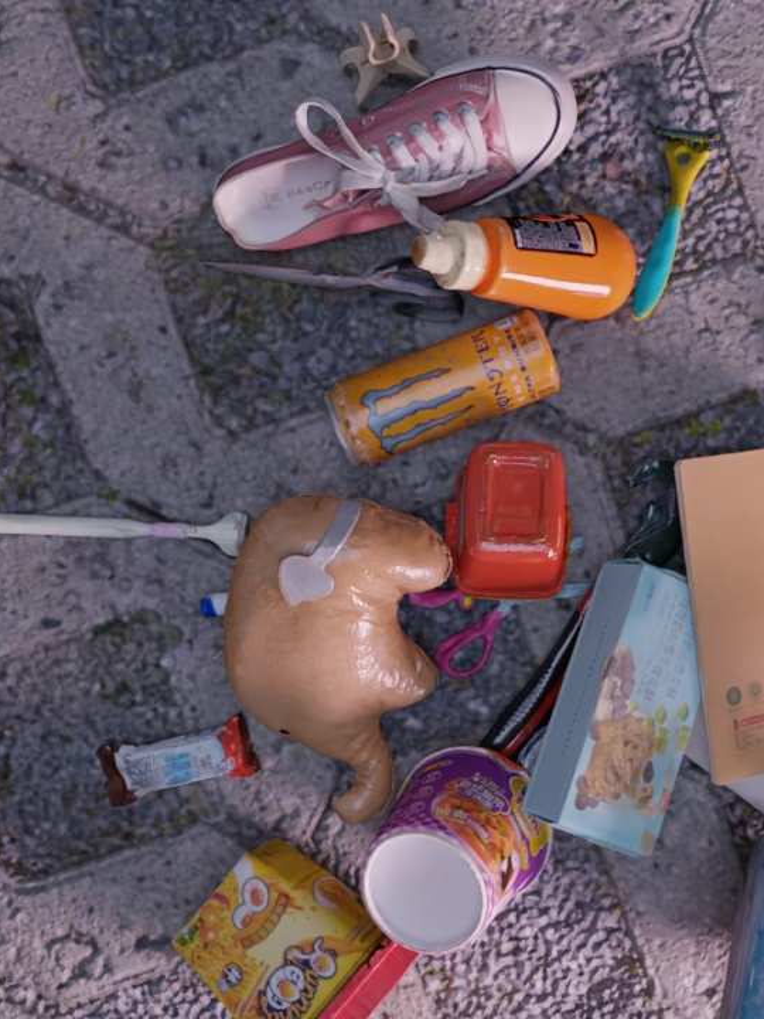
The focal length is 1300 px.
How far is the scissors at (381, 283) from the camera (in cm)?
84.9
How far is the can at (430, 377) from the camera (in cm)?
83.7
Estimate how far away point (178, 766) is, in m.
0.846
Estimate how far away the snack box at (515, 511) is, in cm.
82.0
